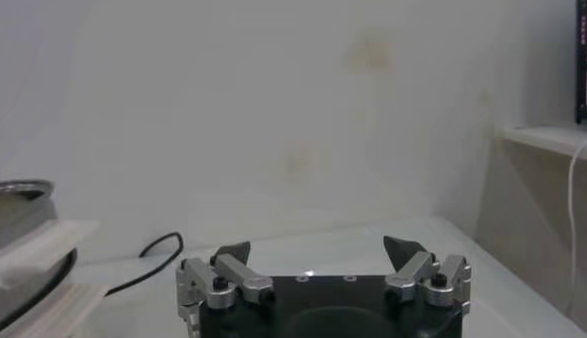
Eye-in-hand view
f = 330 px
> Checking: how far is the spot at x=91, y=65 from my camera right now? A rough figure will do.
56 cm
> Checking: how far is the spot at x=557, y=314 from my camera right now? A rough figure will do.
37 cm
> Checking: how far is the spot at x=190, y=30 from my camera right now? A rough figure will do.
56 cm
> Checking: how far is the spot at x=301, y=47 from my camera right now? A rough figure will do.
57 cm
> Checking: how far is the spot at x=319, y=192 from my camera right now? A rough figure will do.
63 cm
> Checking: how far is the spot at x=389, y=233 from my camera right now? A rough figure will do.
60 cm
